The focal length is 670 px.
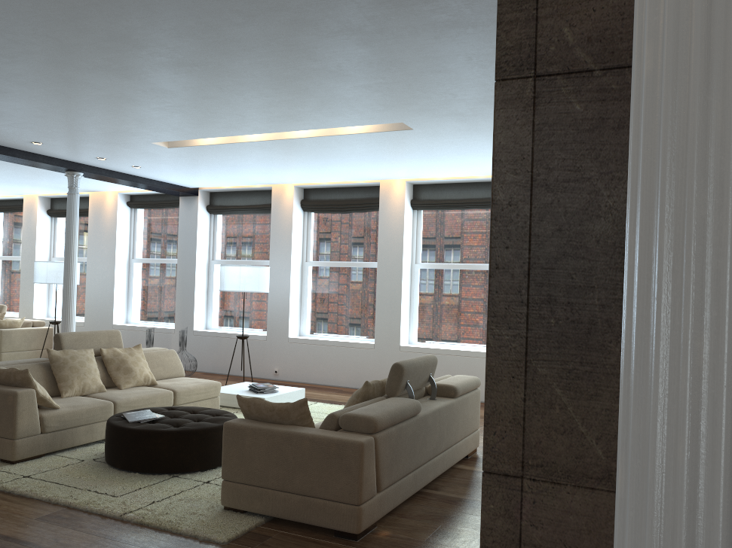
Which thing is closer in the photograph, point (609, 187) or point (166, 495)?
point (609, 187)

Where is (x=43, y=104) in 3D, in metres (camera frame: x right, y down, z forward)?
(-2.83, -1.49, 5.87)

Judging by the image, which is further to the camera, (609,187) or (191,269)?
(191,269)

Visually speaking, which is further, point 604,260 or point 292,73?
point 292,73

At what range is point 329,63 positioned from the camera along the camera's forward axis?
455 centimetres

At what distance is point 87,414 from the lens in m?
5.75

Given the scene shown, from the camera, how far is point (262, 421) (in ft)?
14.2

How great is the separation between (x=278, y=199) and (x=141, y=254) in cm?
325

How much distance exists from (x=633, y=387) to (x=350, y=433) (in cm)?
379

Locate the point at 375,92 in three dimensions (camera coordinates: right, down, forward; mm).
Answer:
(70, -1408, 5203)

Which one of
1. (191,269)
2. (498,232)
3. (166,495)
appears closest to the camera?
(498,232)

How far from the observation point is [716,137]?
40 centimetres

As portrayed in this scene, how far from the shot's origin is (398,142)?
6.95 meters

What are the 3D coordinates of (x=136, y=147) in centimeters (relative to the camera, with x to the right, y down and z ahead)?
(-264, -145, 769)

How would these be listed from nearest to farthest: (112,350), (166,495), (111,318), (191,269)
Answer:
(166,495) < (112,350) < (191,269) < (111,318)

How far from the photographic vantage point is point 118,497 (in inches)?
175

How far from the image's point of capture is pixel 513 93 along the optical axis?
1.71 m

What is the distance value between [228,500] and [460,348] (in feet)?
18.4

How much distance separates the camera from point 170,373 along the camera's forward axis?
7.44 metres

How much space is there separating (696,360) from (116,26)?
4.27 m

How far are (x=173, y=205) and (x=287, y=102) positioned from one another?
6.55 meters

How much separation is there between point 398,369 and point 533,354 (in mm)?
3236

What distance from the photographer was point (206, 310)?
11277 millimetres
